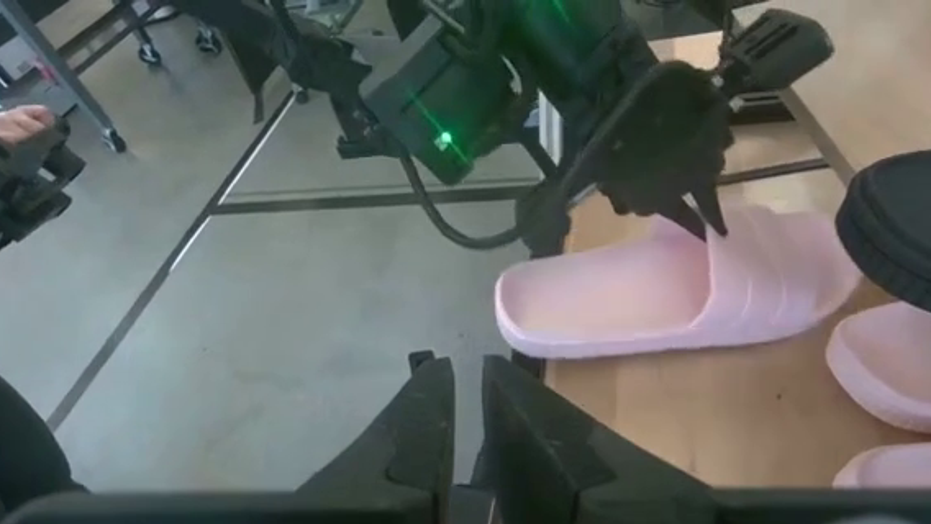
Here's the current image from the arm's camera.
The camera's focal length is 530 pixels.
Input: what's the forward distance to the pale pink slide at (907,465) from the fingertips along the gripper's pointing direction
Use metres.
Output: 0.127
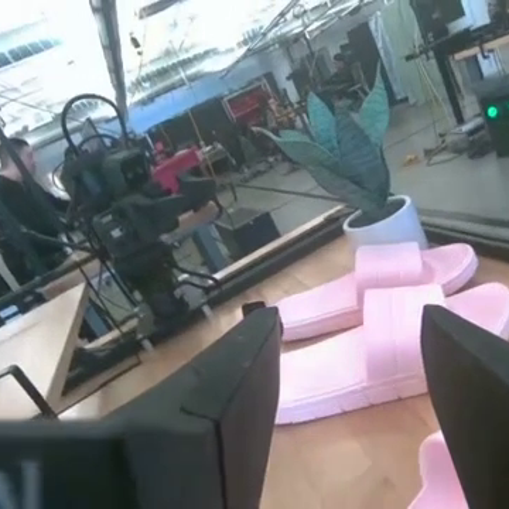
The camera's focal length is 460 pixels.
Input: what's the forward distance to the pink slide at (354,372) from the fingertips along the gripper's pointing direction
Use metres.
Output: 0.232
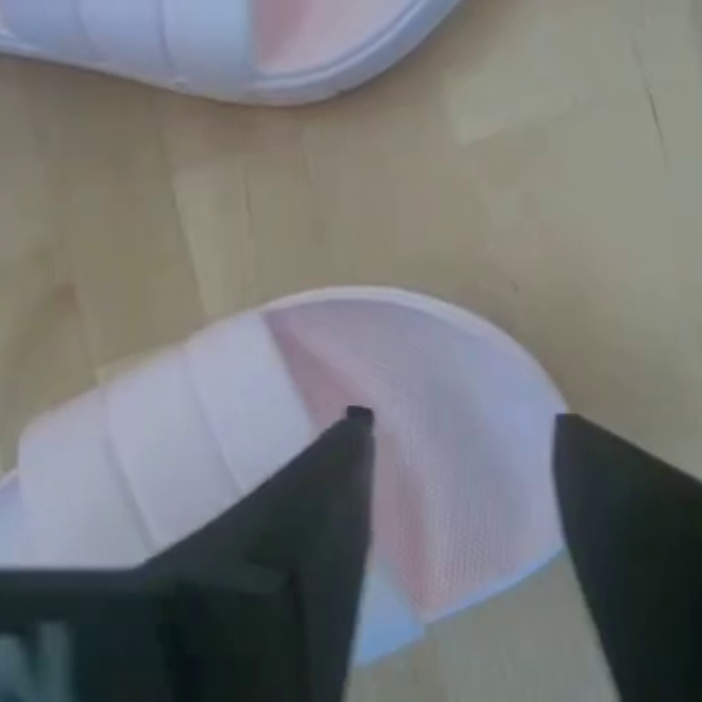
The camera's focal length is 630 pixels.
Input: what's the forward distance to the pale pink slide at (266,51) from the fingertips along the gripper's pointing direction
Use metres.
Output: 0.094
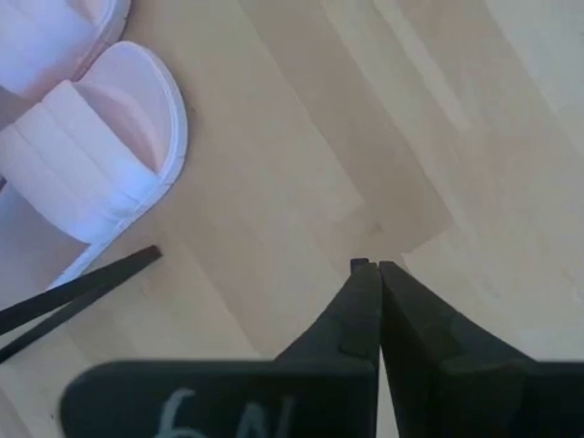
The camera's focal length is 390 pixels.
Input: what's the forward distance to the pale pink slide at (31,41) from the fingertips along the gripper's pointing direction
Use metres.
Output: 0.186
